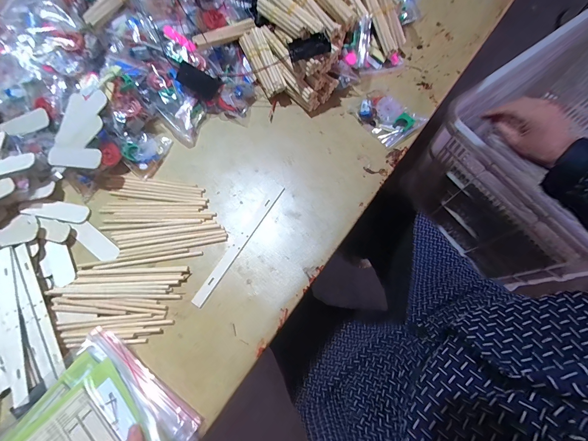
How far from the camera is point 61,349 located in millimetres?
355

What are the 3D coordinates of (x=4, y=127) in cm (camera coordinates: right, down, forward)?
(-43.9, -14.1, 43.8)

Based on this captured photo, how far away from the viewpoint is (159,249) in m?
0.402

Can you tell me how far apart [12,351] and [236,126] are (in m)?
0.413

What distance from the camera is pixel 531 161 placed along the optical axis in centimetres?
43.3

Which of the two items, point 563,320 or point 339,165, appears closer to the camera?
point 563,320

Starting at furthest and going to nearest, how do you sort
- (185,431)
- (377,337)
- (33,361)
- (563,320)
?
(377,337)
(33,361)
(185,431)
(563,320)

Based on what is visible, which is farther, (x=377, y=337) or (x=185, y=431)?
(x=377, y=337)

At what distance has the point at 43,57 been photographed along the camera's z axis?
42.0 centimetres

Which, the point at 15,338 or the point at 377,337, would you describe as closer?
the point at 15,338

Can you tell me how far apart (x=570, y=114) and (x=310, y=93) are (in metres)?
0.979

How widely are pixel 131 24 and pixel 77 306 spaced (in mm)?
414

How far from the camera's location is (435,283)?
0.506m

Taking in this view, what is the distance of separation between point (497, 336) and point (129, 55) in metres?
0.585

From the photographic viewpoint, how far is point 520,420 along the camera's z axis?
8.10 inches

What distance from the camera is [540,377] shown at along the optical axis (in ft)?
0.658

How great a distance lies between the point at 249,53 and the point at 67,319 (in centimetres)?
45.7

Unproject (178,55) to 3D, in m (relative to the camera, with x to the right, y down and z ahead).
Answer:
(-0.177, -0.254, 0.445)

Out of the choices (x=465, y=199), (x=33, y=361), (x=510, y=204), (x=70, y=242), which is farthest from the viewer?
(x=465, y=199)

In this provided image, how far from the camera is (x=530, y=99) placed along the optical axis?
90.2 centimetres

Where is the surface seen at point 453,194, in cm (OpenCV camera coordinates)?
(37.8, -6.1, 68.6)

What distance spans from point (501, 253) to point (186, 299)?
2.274 feet

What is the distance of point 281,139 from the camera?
0.453 metres
